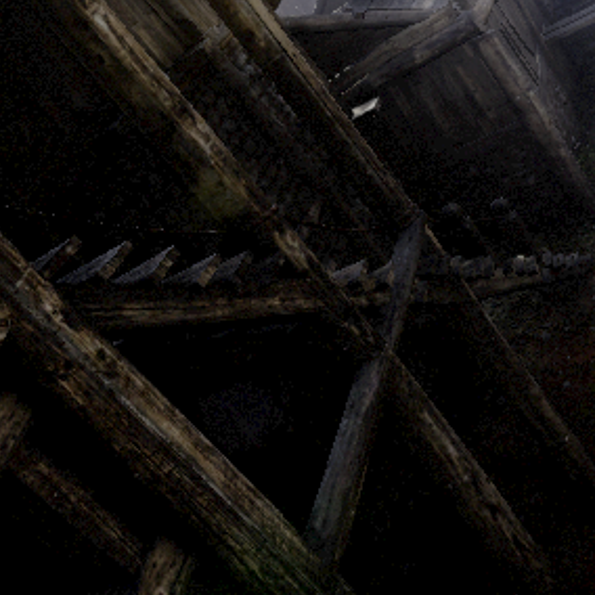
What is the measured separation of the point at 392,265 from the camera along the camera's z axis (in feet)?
22.3

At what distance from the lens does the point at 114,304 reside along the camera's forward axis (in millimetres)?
3978

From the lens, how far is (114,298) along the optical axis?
3.99 meters

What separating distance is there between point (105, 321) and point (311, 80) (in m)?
4.20

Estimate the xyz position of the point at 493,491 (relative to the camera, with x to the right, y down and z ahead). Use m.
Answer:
(1.86, 1.88, 6.80)

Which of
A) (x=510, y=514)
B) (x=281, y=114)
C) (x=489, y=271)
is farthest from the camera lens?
(x=281, y=114)

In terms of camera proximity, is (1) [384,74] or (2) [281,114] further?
(1) [384,74]

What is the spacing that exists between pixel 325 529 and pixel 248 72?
8.01 meters

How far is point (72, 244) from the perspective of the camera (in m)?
3.74

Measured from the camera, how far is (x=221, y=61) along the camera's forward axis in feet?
32.4

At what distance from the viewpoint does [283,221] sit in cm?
561

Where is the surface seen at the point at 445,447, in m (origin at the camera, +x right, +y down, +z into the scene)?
(1.34, 1.40, 6.48)

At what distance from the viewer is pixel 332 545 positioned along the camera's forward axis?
4635mm

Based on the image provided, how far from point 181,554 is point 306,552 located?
94 centimetres

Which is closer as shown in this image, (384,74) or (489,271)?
(489,271)

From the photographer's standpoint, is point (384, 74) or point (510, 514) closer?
point (510, 514)

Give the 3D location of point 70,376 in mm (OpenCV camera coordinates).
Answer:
(-1225, 417, 3466)

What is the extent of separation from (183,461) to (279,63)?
4.57m

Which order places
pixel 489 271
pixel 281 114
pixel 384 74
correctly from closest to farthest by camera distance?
pixel 489 271 < pixel 281 114 < pixel 384 74

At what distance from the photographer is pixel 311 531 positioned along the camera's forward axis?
473 cm

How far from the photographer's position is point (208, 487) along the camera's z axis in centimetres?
390

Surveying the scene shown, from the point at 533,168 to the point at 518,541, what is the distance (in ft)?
34.1

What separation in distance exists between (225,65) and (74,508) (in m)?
7.96
